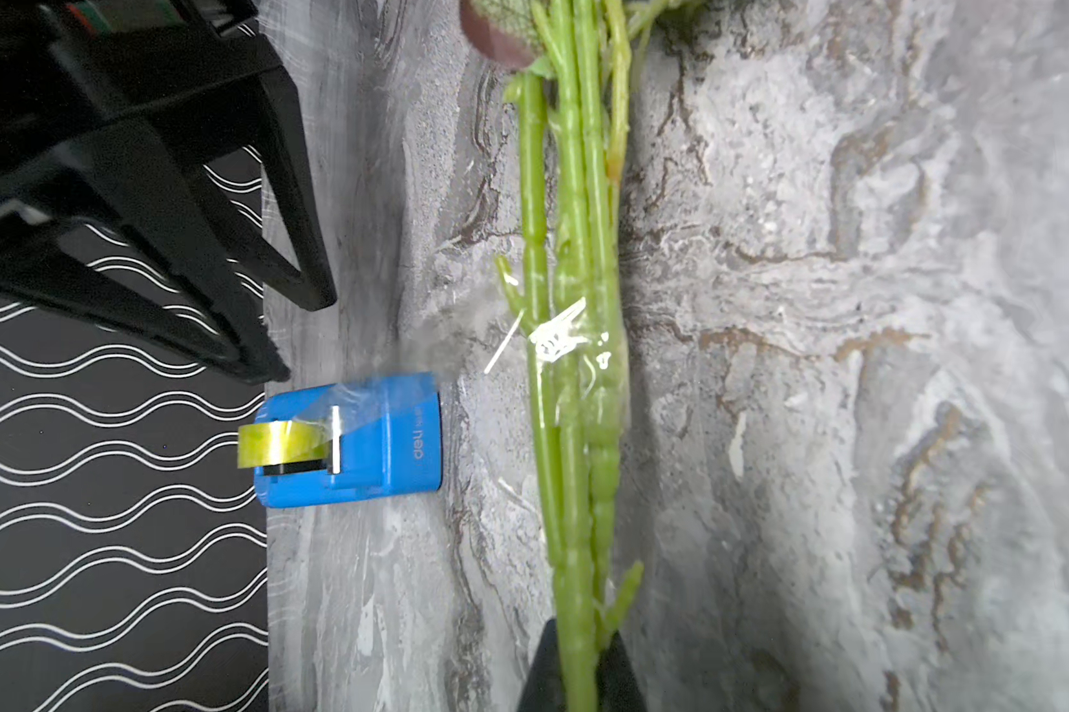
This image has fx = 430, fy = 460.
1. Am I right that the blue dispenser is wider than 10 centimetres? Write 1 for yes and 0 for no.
0
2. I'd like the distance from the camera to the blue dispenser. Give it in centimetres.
around 17.6 centimetres
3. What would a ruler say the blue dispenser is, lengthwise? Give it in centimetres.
around 9.4 centimetres
